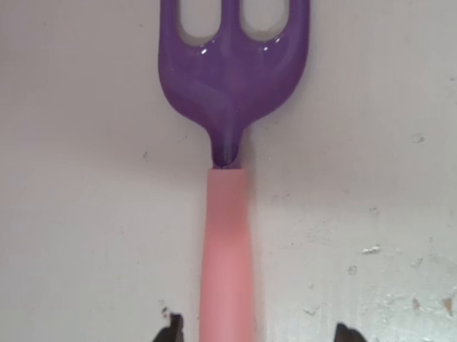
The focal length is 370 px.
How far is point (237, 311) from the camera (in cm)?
15.6
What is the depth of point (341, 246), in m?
0.158
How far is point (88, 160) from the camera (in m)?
0.191
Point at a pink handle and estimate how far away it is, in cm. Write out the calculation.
Location: (226, 297)
Endpoints: (201, 299), (253, 299)
Apparent size = 253 - 201 = 52 px
True size ~ 2.3 cm
Distance from the camera = focal length * true size / apparent size = 370 * 2.3 / 52 = 16.4 cm
